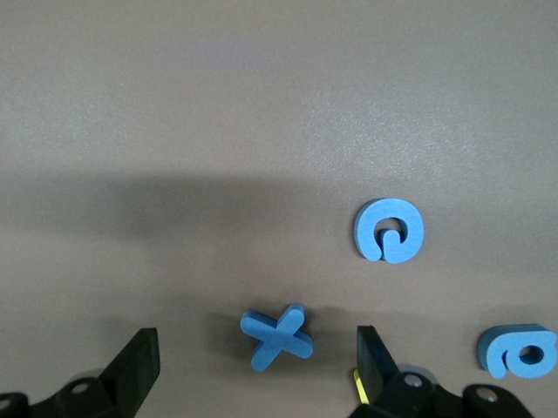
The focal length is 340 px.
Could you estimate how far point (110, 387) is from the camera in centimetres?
11.1

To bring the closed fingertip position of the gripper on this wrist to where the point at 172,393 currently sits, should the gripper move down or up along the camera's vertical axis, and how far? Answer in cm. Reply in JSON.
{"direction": "down", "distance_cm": 3.6}

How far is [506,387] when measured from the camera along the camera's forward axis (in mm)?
169

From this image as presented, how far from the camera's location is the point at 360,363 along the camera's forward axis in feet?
0.463

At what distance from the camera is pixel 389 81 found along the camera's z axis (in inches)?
6.08

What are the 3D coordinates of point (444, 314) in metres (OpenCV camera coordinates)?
(0.081, 0.052, 0.166)

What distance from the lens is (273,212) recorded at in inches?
6.39

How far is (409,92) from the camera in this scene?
0.155 m

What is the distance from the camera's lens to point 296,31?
0.503 ft

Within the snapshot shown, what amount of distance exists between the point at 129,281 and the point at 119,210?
3.6 centimetres

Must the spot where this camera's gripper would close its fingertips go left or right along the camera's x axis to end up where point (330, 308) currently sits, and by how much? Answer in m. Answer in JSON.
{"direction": "right", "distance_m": 0.036}

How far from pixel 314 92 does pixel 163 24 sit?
0.076 metres

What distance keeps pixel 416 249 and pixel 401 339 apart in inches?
1.88

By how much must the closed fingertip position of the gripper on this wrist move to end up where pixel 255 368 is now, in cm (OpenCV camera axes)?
(-0.2, 1.9, 0.2)

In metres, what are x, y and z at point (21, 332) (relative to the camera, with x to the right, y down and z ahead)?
(-0.134, 0.063, 0.173)

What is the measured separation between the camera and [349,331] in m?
0.168

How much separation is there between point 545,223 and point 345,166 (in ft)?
0.326

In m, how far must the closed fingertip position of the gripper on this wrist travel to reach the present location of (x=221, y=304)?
0.023

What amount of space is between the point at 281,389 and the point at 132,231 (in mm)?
110

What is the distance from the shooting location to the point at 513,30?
0.151 metres

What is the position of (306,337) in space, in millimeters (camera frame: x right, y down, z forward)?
(13, 63, 166)

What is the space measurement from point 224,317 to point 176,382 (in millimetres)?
44
